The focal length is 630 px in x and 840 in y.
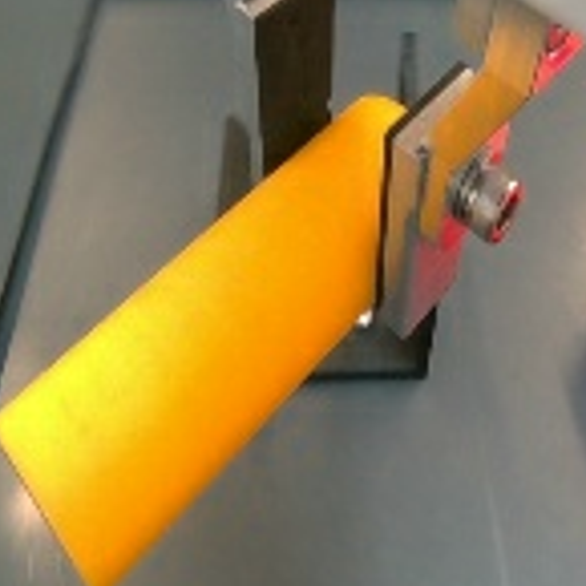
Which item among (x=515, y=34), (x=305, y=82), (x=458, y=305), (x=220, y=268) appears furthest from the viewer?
(x=458, y=305)

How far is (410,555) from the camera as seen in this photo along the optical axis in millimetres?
269

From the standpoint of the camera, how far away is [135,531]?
4.77 inches

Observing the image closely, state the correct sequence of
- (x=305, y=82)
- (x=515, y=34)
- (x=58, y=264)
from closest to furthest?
(x=515, y=34) → (x=305, y=82) → (x=58, y=264)

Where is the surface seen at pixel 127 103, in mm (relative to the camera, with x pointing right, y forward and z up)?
(-113, 443, 97)

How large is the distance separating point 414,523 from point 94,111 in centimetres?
30.1

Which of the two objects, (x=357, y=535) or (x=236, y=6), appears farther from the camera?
(x=357, y=535)

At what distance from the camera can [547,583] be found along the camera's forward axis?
0.260m

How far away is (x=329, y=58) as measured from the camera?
0.538 ft

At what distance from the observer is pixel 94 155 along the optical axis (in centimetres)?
41.5

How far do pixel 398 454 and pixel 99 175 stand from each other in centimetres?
23.2

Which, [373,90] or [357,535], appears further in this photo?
[373,90]

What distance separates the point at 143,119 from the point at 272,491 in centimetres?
23.1

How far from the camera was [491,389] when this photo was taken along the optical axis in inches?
12.31

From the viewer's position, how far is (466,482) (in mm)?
287

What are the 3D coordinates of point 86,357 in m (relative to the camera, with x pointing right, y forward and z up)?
(-0.041, 0.127, -0.010)

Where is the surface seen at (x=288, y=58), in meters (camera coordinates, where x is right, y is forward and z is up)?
(-0.001, 0.154, 0.042)

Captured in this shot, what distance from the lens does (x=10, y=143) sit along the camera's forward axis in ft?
1.280

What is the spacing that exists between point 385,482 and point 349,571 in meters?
0.037

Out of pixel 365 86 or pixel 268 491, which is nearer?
pixel 268 491

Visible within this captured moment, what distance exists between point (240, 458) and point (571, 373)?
171 mm

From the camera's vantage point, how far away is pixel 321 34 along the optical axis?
158 mm

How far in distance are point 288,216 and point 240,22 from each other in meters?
0.035
